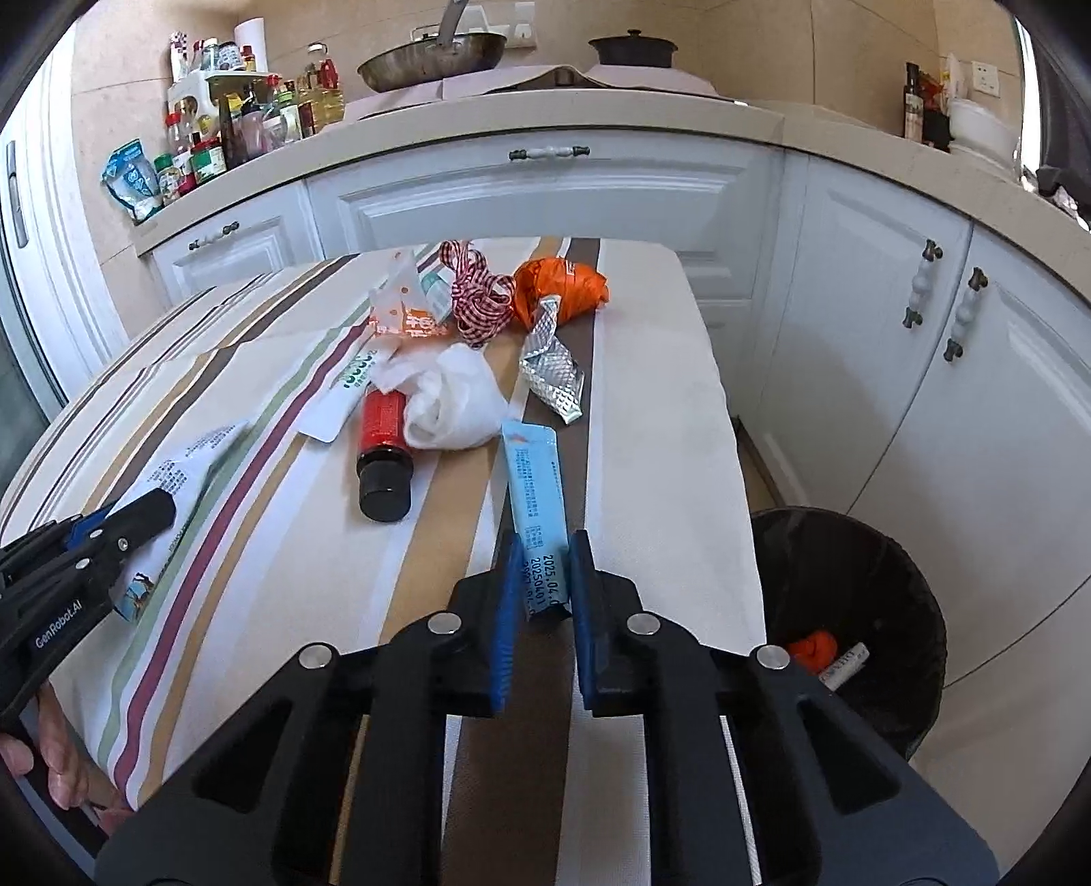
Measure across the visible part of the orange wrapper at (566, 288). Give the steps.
Physical size ≈ 5.7 cm
Edge pixels: (513, 298), (606, 282)
Size in pixels = √((606 - 513)² + (298 - 282)²) = 94 px
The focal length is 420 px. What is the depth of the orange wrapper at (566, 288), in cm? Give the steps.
Distance from the camera = focal length × physical size / size in pixels = 420 × 5.7 / 94 = 25.5 cm
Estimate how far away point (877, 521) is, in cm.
47.5
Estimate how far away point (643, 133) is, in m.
0.508
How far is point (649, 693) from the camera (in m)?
0.064
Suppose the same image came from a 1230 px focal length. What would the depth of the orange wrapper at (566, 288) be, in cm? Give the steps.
Distance from the camera = focal length × physical size / size in pixels = 1230 × 5.7 / 94 = 74.6 cm
